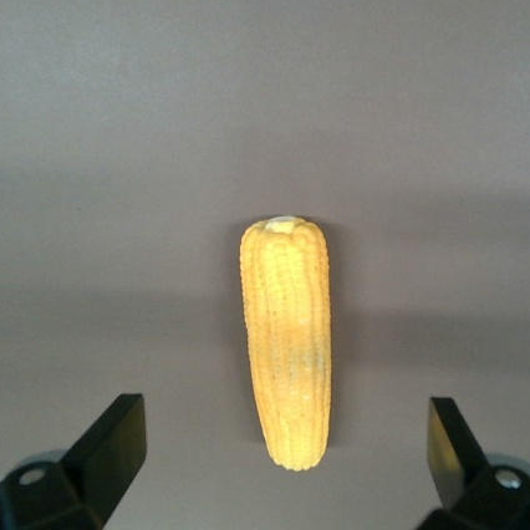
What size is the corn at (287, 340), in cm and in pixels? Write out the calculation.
True span ≈ 15.4 cm
Edges: (281, 216), (294, 469)
Span in pixels = √((294 - 281)² + (469 - 216)²) = 253 px
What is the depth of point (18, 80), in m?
0.282
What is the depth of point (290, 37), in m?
0.273
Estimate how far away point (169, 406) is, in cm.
32.4
